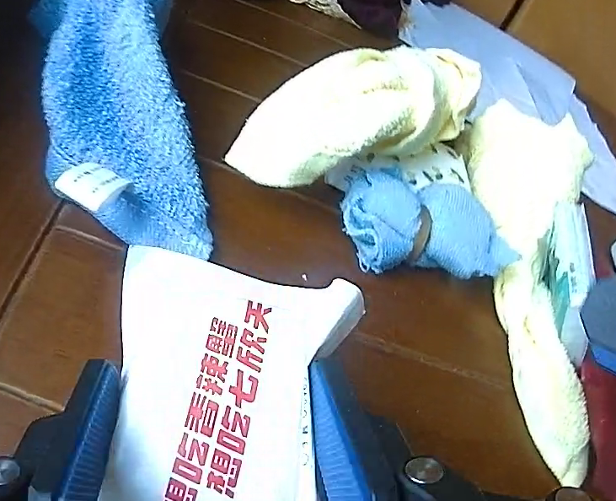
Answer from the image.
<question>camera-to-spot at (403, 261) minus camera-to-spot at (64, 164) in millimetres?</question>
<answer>52</answer>
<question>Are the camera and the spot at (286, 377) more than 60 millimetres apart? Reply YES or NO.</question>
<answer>YES</answer>
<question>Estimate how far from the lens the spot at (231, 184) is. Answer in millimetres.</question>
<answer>219</answer>
